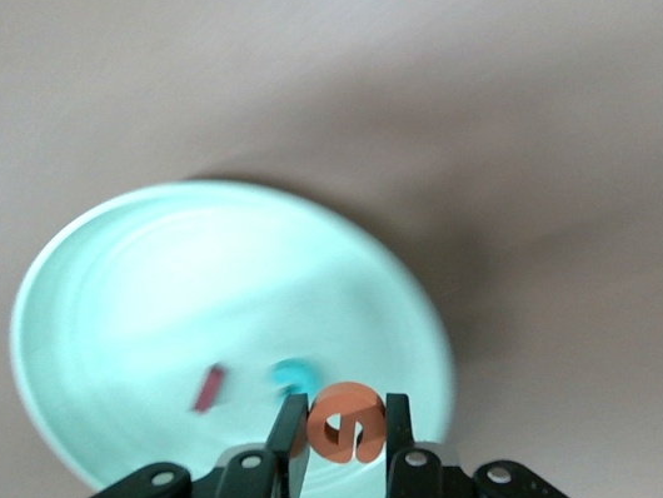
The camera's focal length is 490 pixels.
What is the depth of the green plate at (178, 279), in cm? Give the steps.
Physical size: about 19.1 cm
Edges: (11, 357), (423, 293)
Size in pixels = sqrt((423 - 11)^2 + (357 - 293)^2) = 417 px
Depth = focal length * physical size / size in pixels = 490 * 19.1 / 417 = 22.4 cm
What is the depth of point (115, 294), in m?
0.224
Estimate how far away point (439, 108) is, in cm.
20.0
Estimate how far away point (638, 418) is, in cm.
24.8
